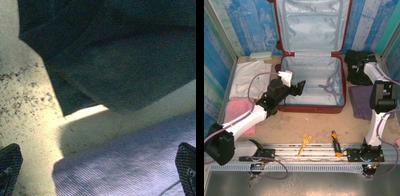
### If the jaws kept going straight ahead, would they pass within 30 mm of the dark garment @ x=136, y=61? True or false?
false

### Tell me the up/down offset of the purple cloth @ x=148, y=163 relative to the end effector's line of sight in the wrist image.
down 17 mm

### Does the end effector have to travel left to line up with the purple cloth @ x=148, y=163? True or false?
false

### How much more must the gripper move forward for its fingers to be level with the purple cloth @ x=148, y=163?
6 mm

